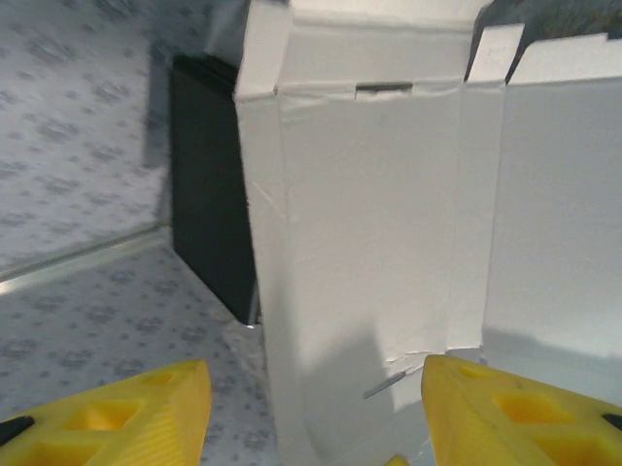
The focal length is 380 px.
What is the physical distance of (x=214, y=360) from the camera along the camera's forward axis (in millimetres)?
744

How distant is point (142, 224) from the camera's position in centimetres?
80.6

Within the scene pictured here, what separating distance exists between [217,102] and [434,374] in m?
0.368

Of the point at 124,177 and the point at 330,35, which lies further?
the point at 124,177

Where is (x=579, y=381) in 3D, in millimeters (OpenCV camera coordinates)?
(186, 103, 261)

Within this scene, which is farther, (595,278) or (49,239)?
(49,239)

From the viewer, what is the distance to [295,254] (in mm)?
195

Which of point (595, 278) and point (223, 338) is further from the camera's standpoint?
point (223, 338)

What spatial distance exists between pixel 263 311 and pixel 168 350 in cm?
62.2

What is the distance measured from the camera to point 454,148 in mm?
243

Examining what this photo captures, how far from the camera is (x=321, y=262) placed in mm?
206

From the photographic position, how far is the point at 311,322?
21.1 cm

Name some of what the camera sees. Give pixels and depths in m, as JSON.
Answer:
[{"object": "box", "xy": [370, 233], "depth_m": 0.223}, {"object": "dark case", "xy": [209, 195], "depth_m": 0.462}]

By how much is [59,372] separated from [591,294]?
0.744 metres

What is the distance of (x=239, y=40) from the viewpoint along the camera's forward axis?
436 millimetres

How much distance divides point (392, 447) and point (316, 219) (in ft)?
0.599

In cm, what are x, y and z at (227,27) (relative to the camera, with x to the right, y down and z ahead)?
(-9.9, -24.2, 44.3)

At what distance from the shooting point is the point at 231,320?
0.683 metres
